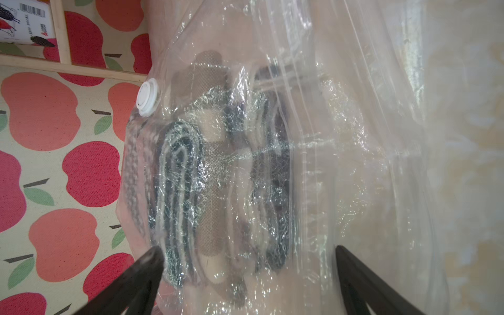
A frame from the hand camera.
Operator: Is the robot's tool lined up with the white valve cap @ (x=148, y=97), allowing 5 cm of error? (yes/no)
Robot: No.
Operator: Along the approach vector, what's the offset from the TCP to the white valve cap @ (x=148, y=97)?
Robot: 159 mm.
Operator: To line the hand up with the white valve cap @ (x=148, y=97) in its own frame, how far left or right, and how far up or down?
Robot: 124 mm to the left; 49 mm up.
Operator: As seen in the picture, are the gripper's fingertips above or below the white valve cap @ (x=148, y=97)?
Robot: Below.
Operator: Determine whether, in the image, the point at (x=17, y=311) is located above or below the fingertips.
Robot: Below.
